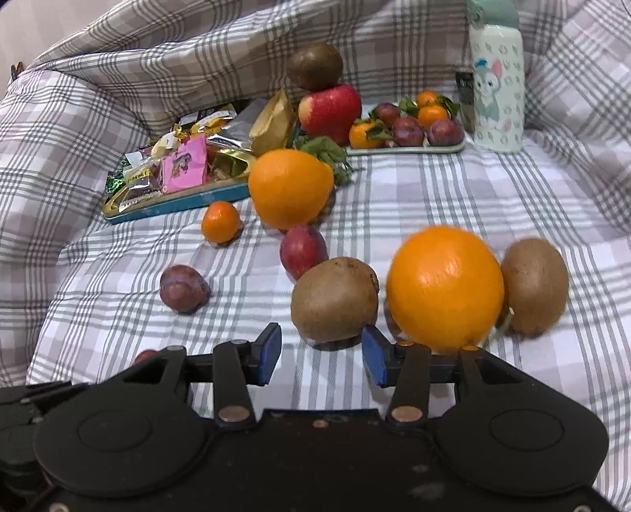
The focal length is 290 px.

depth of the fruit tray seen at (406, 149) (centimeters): 29.1
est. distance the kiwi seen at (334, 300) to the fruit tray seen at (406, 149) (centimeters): 21.1
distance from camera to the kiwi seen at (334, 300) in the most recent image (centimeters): 15.4
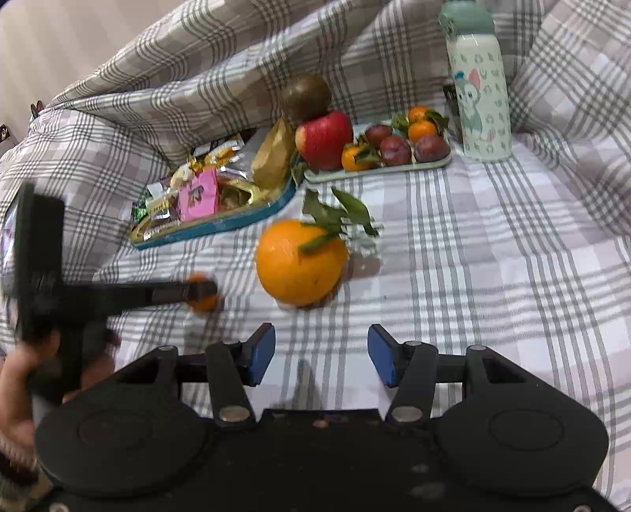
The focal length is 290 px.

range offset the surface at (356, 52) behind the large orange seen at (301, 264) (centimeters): 10.7
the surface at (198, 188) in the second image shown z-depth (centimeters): 37.5
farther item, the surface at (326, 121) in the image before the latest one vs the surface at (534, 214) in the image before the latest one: surface at (326, 121) in the image before the latest one
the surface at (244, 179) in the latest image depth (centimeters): 35.9
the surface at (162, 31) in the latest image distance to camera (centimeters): 29.2
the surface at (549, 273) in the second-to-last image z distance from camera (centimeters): 13.2
